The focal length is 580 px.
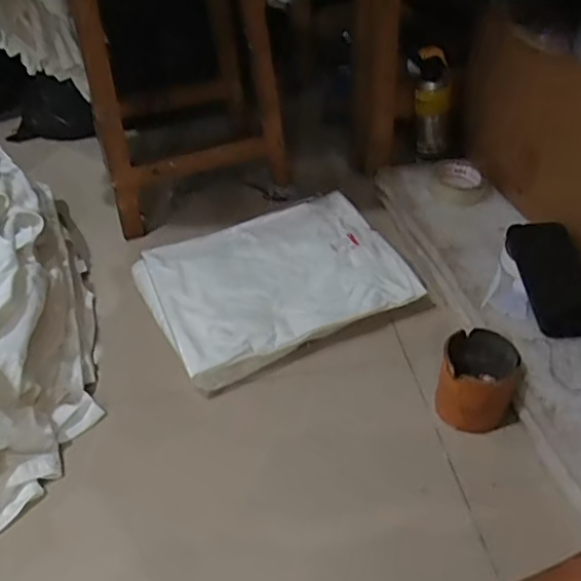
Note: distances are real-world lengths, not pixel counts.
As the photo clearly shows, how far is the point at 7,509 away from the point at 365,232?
23.86 inches

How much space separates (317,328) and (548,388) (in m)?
0.29

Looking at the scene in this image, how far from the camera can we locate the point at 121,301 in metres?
0.91

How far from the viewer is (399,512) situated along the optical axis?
62.9 centimetres

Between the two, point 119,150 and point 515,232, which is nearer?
point 515,232

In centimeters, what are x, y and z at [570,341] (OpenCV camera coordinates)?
(33.7, 6.1, 70.3)

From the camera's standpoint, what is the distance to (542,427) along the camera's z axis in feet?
2.06

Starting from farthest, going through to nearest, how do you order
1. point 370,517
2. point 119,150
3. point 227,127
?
point 227,127 → point 119,150 → point 370,517

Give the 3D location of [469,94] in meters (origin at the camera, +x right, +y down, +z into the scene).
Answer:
(0.276, -0.302, 0.891)

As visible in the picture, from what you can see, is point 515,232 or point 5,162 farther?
point 5,162

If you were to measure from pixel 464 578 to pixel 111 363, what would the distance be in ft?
1.69

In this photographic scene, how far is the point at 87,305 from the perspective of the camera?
0.88 meters

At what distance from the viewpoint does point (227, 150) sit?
3.364 ft

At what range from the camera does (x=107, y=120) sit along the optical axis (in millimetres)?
896

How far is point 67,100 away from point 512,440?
1138mm

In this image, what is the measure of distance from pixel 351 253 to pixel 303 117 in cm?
52.7

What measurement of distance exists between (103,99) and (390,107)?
457mm

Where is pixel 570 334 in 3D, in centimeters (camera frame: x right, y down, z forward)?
(34.2, 5.3, 71.2)

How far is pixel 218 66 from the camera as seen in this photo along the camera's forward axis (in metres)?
1.20

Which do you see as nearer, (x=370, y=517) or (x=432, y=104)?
(x=370, y=517)

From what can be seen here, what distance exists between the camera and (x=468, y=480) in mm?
651

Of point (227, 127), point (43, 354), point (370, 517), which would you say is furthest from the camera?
point (227, 127)

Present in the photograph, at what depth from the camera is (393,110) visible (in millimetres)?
944
